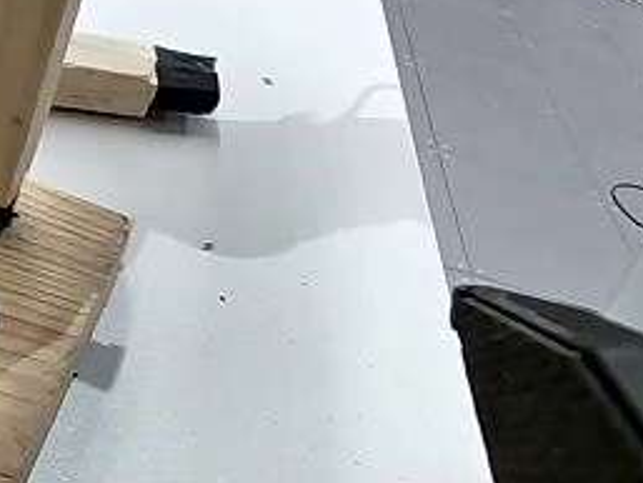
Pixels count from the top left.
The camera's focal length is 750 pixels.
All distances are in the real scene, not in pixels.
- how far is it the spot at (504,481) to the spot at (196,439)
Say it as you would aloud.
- One hundred fifty millimetres.
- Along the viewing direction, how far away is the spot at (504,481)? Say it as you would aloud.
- Eighty-seven millimetres.
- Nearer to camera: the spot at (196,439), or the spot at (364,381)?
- The spot at (196,439).
